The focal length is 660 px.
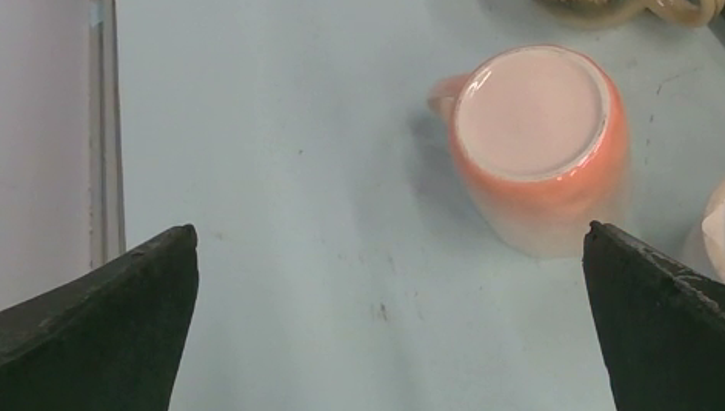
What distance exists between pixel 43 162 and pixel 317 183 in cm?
24.4

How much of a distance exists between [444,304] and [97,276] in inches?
11.02

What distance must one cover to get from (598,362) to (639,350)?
237 mm

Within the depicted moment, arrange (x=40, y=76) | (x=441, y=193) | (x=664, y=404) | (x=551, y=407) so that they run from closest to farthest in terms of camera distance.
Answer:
(x=664, y=404) → (x=551, y=407) → (x=441, y=193) → (x=40, y=76)

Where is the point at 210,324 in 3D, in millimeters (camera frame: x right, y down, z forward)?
(-96, 74, 431)

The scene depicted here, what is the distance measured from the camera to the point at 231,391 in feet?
1.338

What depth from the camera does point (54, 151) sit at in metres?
0.553

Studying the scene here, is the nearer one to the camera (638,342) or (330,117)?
(638,342)

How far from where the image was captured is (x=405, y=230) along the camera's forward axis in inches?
15.82

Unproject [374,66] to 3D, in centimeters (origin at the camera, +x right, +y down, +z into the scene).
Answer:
(0.9, -9.7, 45.5)

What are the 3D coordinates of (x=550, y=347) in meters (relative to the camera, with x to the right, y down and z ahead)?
(0.098, 0.073, 0.347)

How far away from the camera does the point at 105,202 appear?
0.536 metres

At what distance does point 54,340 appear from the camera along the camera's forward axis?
0.091 metres

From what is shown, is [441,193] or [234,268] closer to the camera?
[441,193]

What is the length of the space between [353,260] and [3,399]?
0.330 meters

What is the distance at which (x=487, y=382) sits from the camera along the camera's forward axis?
35.3 cm

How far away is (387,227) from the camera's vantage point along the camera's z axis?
16.06 inches

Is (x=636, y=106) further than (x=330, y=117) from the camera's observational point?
No

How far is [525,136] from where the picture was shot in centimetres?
29.8

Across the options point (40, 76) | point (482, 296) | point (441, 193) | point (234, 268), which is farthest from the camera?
point (40, 76)

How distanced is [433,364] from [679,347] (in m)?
0.276

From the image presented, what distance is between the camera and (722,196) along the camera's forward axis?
25.2 centimetres

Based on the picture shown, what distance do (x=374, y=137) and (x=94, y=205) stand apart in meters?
0.259
